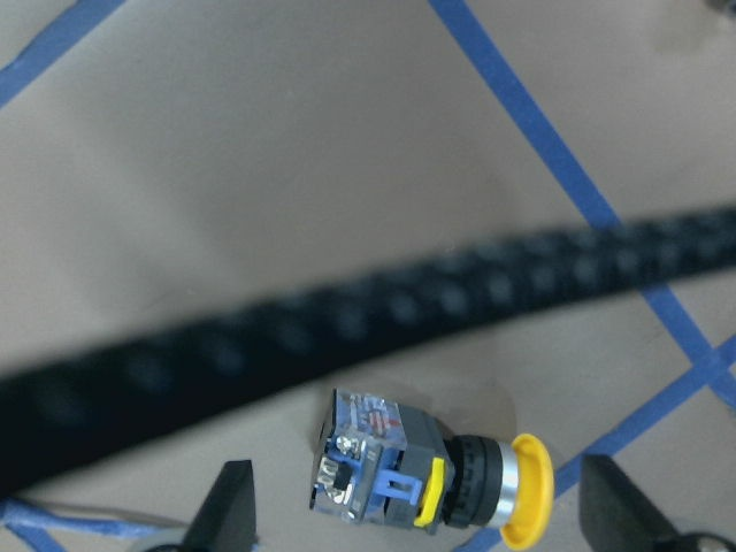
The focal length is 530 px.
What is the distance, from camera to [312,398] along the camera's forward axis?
199 millimetres

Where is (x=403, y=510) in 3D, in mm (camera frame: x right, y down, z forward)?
(10, 73, 167)

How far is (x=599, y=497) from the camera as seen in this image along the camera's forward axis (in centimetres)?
13.2

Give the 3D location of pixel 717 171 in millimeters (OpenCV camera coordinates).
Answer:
(127, -39, 195)

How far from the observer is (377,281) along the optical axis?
0.634 ft

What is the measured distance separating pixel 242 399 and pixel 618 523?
12.8 centimetres

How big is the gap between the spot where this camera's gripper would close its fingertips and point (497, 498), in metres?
0.033

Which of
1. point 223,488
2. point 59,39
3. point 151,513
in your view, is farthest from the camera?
point 151,513

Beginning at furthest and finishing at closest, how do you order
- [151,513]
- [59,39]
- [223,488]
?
[151,513] → [59,39] → [223,488]

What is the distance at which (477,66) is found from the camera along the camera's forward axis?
0.184 metres

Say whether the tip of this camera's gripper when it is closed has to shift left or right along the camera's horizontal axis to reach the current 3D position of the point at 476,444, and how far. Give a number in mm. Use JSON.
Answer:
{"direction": "right", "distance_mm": 23}

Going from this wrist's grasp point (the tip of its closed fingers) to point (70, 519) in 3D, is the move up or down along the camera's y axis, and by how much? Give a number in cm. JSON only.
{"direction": "down", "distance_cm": 3.3}

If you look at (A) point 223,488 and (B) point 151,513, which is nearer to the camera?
(A) point 223,488

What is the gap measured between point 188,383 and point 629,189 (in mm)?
174

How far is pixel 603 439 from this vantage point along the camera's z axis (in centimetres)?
20.9

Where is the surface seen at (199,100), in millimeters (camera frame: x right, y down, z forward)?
(-58, -60, 180)

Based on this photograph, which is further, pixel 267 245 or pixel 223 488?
pixel 267 245

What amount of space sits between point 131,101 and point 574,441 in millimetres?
204

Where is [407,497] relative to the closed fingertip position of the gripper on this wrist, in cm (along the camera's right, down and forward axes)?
(-0.1, 1.1, 0.6)

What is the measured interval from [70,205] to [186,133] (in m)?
0.047

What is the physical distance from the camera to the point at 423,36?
181 millimetres

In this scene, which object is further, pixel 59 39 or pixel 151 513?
pixel 151 513

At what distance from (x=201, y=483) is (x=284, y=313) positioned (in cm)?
7.3

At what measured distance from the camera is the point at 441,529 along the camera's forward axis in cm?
21.1

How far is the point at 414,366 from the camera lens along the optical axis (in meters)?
0.199

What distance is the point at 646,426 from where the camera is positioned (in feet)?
0.687
